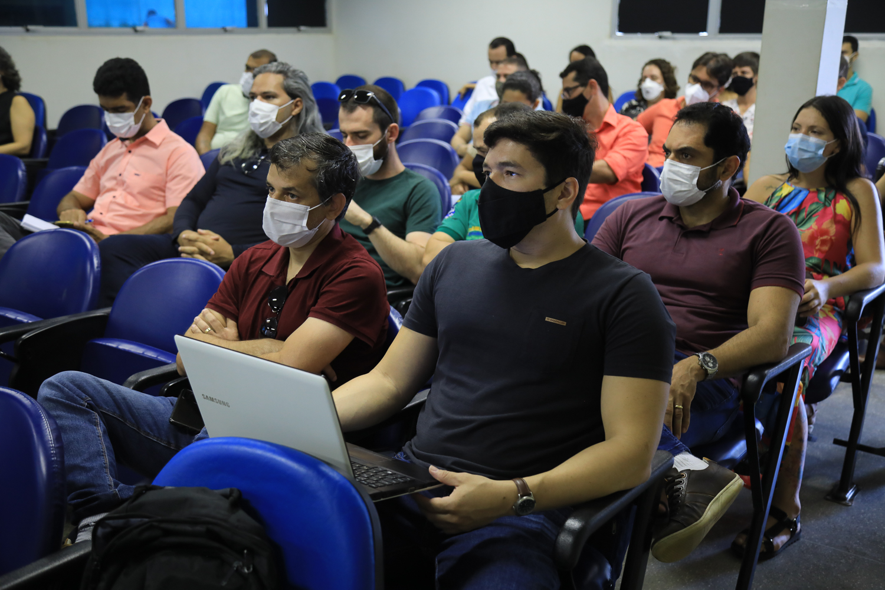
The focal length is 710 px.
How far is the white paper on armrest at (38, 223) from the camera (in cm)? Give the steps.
Opposite edges: (24, 215), (57, 228)
Actual span ≈ 15.6 cm
Span in the image = √((57 − 24)² + (228 − 215)²) = 35 px
Distance from the camera = focal length × actual span ÷ span in the image = 710 × 15.6 ÷ 35 = 316.5 cm
